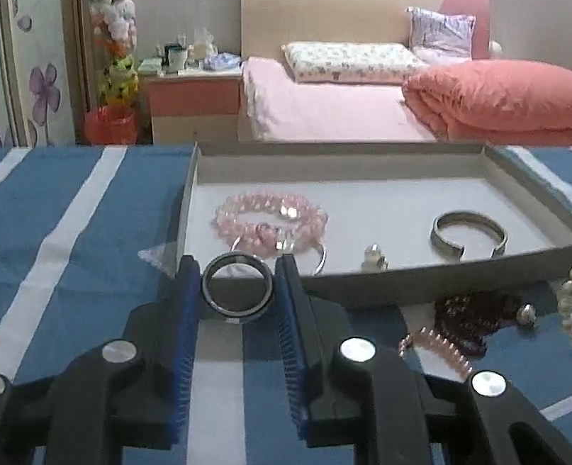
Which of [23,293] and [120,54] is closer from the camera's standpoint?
[23,293]

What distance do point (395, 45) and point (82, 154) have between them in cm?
209.2

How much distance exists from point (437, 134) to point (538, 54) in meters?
1.777

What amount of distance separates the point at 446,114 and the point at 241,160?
114.4 centimetres

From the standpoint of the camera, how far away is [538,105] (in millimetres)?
1208

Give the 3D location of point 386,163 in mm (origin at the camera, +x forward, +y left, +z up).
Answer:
(444, -106, 70)

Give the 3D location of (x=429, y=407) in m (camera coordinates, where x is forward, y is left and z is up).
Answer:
(0.073, -0.027, -0.033)

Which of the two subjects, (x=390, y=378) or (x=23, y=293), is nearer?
(x=390, y=378)

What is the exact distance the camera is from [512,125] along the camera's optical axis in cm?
122.2

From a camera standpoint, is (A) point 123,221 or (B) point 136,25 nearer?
(A) point 123,221

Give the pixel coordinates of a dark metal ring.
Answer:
(238, 296)

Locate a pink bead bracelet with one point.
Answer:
[442,347]

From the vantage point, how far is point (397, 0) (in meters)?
2.074

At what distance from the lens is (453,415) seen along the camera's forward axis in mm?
72

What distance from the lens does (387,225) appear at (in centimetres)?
36.6

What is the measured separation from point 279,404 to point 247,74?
1.936 metres

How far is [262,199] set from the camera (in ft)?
1.243

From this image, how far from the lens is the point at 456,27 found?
2.100m

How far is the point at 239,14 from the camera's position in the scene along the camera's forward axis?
6.830 ft
